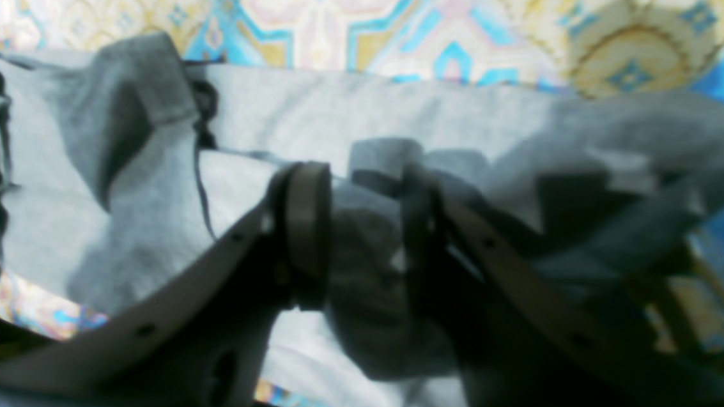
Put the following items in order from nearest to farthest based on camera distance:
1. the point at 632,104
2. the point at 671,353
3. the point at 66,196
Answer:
the point at 632,104, the point at 671,353, the point at 66,196

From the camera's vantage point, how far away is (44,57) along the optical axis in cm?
22.1

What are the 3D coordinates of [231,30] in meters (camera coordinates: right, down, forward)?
(-0.068, -0.091, 0.184)

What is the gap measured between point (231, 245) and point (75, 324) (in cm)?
26.7

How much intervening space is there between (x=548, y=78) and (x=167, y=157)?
18.5cm

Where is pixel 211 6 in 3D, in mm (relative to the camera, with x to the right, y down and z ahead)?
(-79, -104, 185)

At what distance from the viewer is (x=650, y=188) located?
0.344 feet

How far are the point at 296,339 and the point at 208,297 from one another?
0.124 meters

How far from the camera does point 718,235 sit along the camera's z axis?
0.131 meters

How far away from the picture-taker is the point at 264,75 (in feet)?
0.572

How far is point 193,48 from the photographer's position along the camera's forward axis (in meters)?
0.193

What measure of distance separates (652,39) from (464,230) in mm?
116

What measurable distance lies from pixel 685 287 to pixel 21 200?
1.204ft

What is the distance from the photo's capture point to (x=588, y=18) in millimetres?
135

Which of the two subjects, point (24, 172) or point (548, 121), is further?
point (24, 172)

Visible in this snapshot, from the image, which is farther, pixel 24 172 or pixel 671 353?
pixel 24 172

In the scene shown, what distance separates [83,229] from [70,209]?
0.016 meters

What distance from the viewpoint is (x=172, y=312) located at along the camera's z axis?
6.0 centimetres

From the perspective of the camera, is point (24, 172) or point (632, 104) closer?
point (632, 104)

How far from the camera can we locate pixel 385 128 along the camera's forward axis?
0.135 meters

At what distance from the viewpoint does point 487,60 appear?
0.486ft

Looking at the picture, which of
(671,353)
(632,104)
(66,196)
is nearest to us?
(632,104)

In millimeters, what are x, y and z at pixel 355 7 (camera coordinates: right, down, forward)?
(-3, -90, 162)
